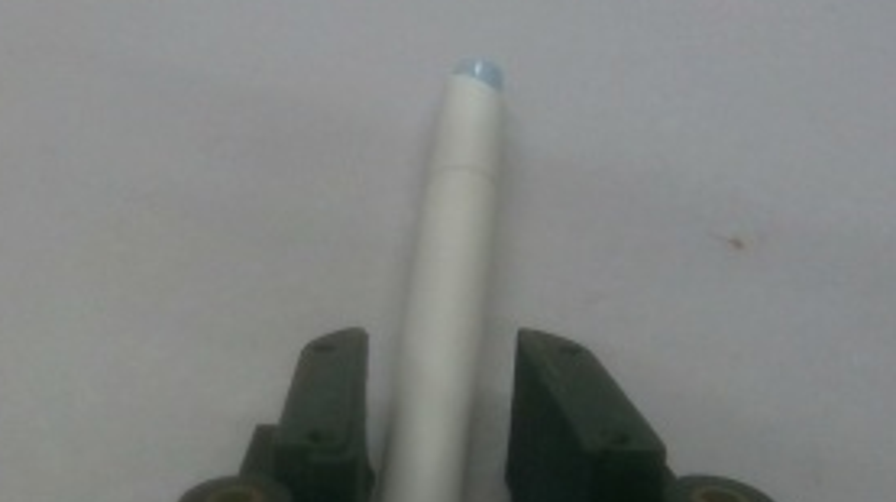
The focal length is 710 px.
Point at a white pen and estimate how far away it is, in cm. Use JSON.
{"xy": [454, 244], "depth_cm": 12.3}
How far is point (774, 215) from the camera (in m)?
0.13
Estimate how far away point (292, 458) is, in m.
0.07
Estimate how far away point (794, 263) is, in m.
0.12
